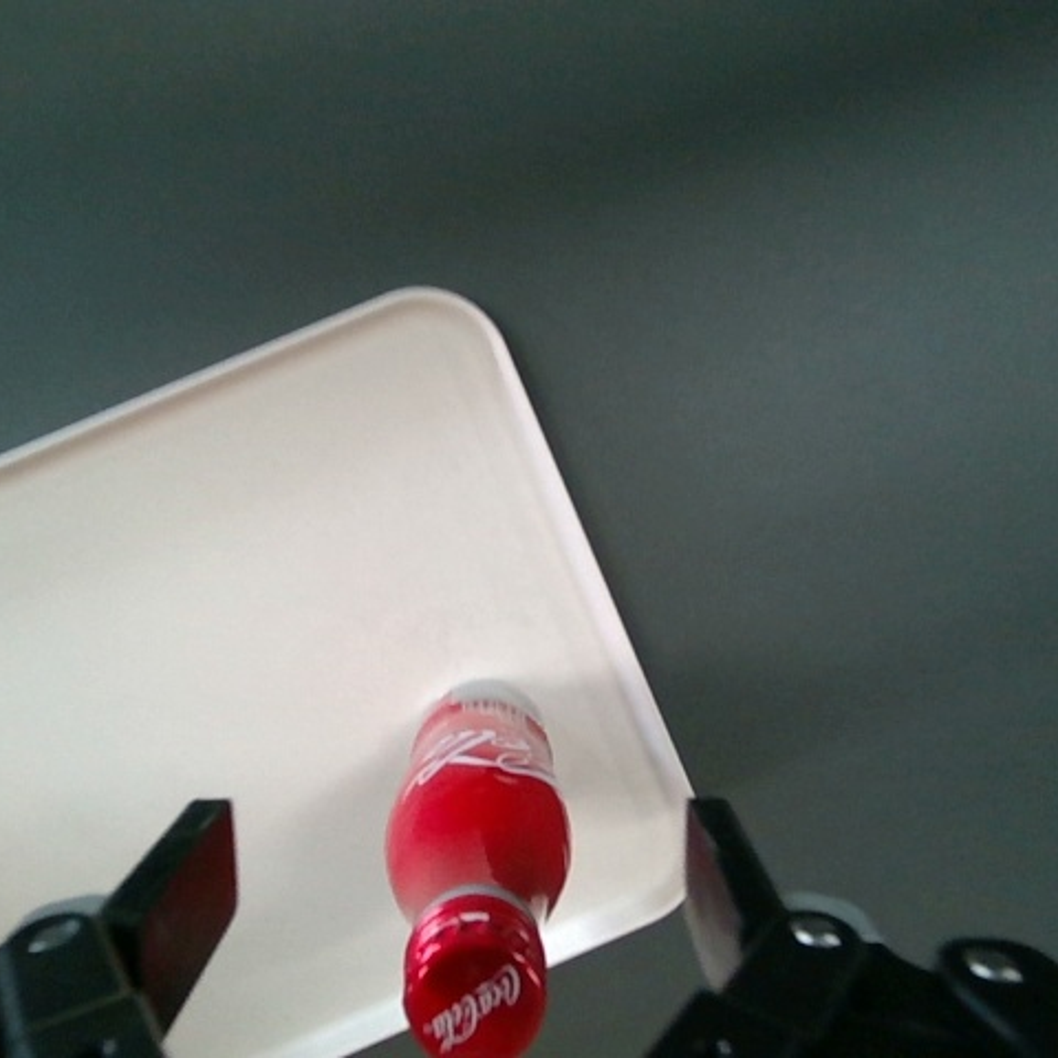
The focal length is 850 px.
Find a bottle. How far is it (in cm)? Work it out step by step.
Location: (477, 832)
Endpoints: (389, 869), (567, 869)
Apparent size = 567 - 389 = 178 px
Real size: about 4.7 cm
Distance from the camera = focal length * real size / apparent size = 850 * 4.7 / 178 = 22.4 cm
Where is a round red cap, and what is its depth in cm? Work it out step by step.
Location: (477, 968)
Endpoints: (406, 974), (545, 974)
Apparent size = 545 - 406 = 139 px
Real size: about 2.8 cm
Distance from the camera = focal length * real size / apparent size = 850 * 2.8 / 139 = 17.1 cm
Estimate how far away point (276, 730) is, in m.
0.335
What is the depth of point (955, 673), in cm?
34.9
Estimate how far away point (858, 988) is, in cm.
8.9
